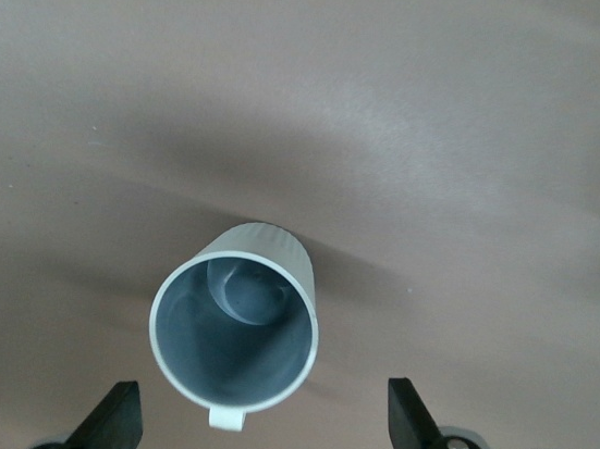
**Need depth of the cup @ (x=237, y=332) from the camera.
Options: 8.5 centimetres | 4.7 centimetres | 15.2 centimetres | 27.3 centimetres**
27.3 centimetres

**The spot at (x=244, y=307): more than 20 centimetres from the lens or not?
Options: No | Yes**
Yes

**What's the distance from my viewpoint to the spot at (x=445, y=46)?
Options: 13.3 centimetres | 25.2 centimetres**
25.2 centimetres

